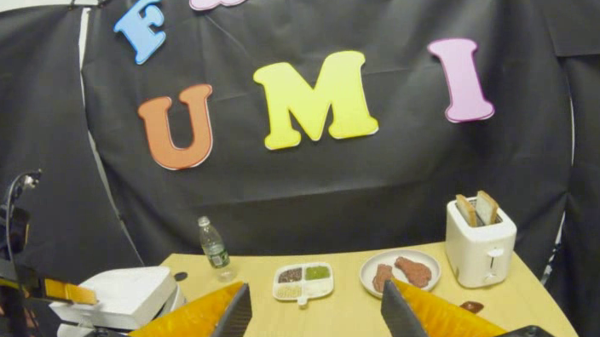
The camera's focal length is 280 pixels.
How far does the camera sit from the wooden table near (354,318)? -> 50.4 cm.
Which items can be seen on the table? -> A bottle, a divided dish, a plate of brown food, a toaster with bread, and a white device
Report the depth value at the point at (434,104). -> 76.2 cm.
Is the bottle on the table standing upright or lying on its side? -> The bottle is standing upright.
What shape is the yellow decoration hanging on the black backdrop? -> It is shaped like the letter M.
